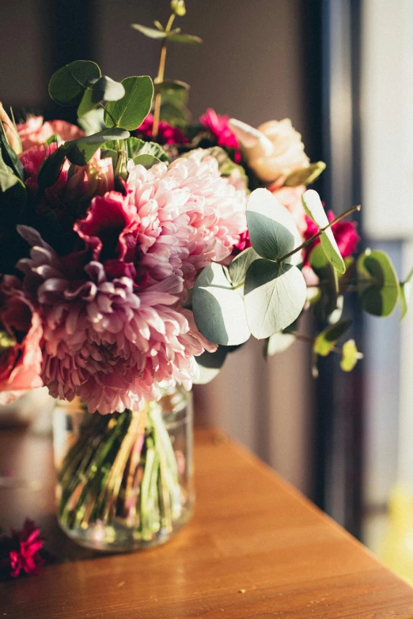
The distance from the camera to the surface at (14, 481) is 31.3 inches.
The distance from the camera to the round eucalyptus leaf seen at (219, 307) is 19.2 inches.
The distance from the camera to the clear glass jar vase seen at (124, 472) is 24.9 inches.
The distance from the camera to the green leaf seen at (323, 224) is 19.6 inches.
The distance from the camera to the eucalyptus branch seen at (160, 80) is 23.8 inches.
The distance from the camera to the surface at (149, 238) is 18.3 inches.
